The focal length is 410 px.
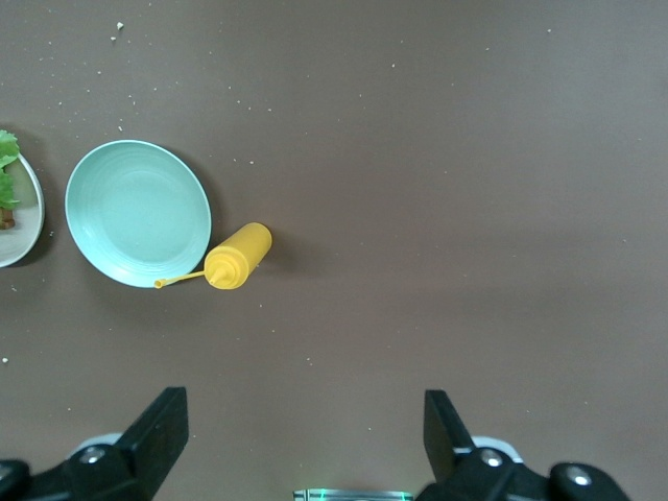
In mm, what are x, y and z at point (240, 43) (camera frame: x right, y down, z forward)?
(-119, -258, 495)

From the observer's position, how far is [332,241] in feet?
1.819

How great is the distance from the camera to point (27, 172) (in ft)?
1.793

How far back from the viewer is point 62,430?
2.171 feet

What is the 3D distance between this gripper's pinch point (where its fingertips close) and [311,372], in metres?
0.462

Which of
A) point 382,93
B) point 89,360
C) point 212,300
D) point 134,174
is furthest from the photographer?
point 89,360

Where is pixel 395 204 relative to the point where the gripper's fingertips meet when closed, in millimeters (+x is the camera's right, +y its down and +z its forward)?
(88, -124, 373)

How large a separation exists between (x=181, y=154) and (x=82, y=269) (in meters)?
0.232

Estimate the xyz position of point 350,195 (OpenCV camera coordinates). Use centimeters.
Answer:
(1.8, -7.5, 53.7)

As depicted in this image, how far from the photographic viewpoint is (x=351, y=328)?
587mm

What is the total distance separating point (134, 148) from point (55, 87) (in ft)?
0.432

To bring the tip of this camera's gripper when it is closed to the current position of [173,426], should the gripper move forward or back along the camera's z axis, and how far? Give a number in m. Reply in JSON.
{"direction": "back", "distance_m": 0.026}

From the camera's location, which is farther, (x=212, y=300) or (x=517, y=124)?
(x=212, y=300)

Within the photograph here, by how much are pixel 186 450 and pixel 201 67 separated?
58.5 cm

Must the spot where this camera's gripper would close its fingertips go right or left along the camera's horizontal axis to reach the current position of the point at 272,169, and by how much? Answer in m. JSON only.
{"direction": "left", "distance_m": 0.073}

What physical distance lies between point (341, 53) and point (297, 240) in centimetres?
24.3

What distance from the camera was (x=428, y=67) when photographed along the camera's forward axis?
0.492 m

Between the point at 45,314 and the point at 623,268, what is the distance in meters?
0.838

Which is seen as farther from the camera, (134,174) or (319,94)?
(134,174)

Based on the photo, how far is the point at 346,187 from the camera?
534mm

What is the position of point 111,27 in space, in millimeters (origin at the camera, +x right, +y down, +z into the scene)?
(-281, -280, 498)

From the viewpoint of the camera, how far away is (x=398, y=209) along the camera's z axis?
21.19 inches

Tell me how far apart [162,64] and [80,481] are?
0.528 metres

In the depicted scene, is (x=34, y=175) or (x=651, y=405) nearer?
(x=34, y=175)

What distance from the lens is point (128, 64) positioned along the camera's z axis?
50.8 centimetres

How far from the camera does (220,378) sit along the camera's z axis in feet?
2.036

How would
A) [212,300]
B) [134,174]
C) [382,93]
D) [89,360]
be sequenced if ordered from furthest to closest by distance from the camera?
1. [89,360]
2. [212,300]
3. [134,174]
4. [382,93]
